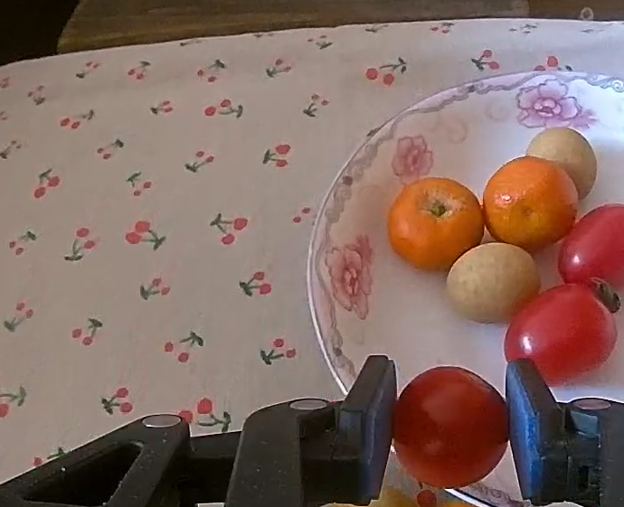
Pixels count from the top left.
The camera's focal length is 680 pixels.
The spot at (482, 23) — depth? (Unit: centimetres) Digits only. 32.6
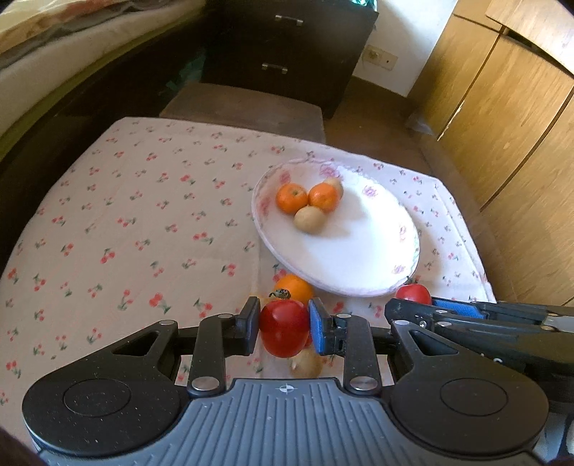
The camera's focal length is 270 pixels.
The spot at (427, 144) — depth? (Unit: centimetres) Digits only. 104.6
